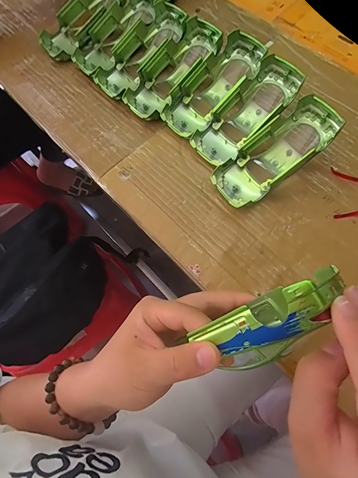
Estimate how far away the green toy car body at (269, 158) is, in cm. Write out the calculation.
Edges: (223, 196), (332, 108)
Physical span ≈ 14.5 cm
Span in the image = √((332 − 223)² + (196 − 108)²) = 140 px
Focal length ≈ 290 px
Distance from the camera = focal length × physical span ÷ span in the image = 290 × 14.5 ÷ 140 = 30.0 cm
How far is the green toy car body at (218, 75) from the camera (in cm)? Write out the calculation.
Edges: (256, 39), (175, 133)
Physical span ≈ 14.3 cm
Span in the image = √((256 − 175)² + (133 − 39)²) = 124 px
Distance from the camera = focal length × physical span ÷ span in the image = 290 × 14.3 ÷ 124 = 33.4 cm
